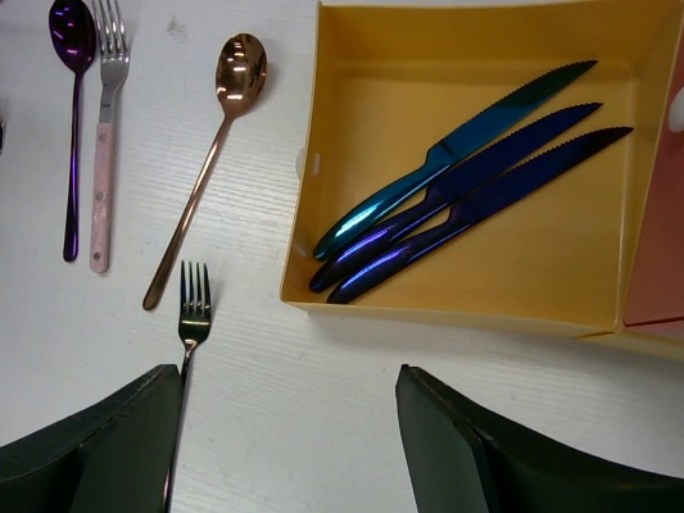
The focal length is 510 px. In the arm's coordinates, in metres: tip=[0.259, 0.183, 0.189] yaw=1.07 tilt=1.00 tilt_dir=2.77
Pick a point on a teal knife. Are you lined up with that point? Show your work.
Teal knife: pixel (516, 105)
Going straight down, the gripper lands at: (348, 373)
Error right in the image ~ 0.113 m
Error up in the image ~ 0.171 m
Image right, in the arm's axes = (cos(yaw), sin(yaw)) = (cos(1.07), sin(1.07)) = (0.480, 0.877)
Image up, in the arm's axes = (-sin(yaw), cos(yaw)) = (-0.877, 0.480)
Move = error right * image right + error up * image up = 0.113 * (0.480, 0.877) + 0.171 * (-0.877, 0.480) = (-0.096, 0.181) m
Target = tip + move = (0.259, 0.183) + (-0.096, 0.181) = (0.163, 0.364) m
Length of the move = sqrt((-0.096)**2 + 0.181**2) = 0.205 m
Lined up (within 0.02 m)? 0.205 >= 0.02, so no
